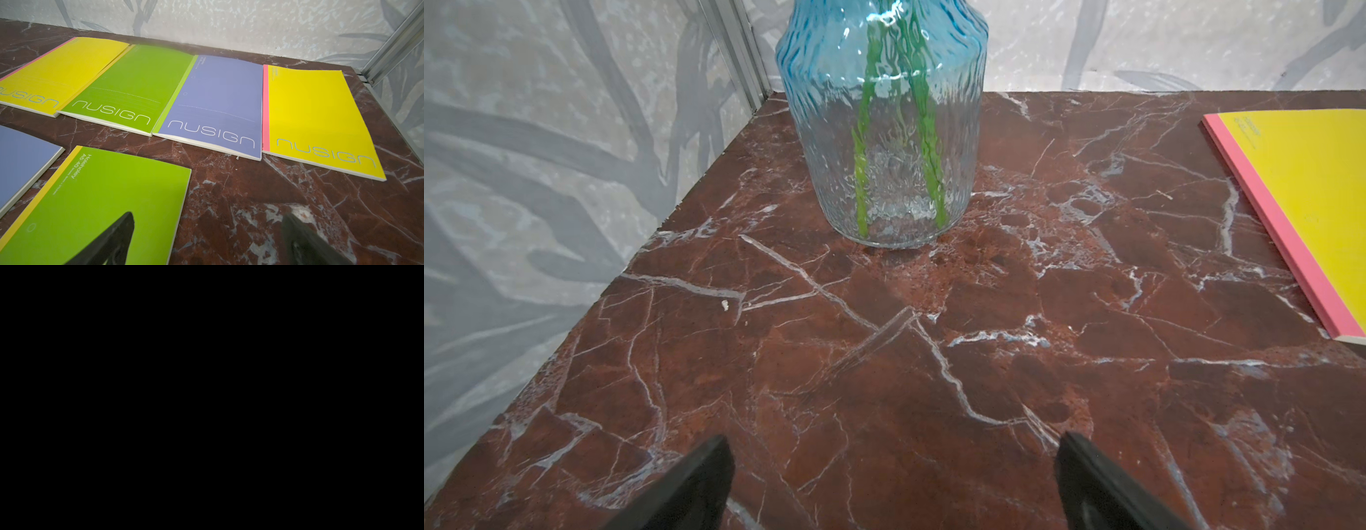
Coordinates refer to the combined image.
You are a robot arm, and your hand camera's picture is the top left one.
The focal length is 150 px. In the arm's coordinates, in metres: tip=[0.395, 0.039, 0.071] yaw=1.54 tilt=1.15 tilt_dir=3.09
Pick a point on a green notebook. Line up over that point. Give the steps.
Green notebook: at (103, 201)
Going straight down, the gripper lands at: (205, 233)
Error right in the image ≈ -0.106 m
Error up in the image ≈ 0.025 m
Image right, in the arm's axes = (cos(yaw), sin(yaw)) = (cos(1.54), sin(1.54)) = (0.031, 1.000)
Image up, in the arm's axes = (-sin(yaw), cos(yaw)) = (-1.000, 0.031)
Move = error right * image right + error up * image up = -0.106 * (0.031, 1.000) + 0.025 * (-1.000, 0.031) = (-0.028, -0.105) m
Goal = tip + move = (0.395, 0.039) + (-0.028, -0.105) = (0.367, -0.066) m
Distance to move = sqrt((-0.028)^2 + (-0.105)^2) = 0.109 m
Lined up to begin with (within 0.02 m)? 0.109 >= 0.02, so no
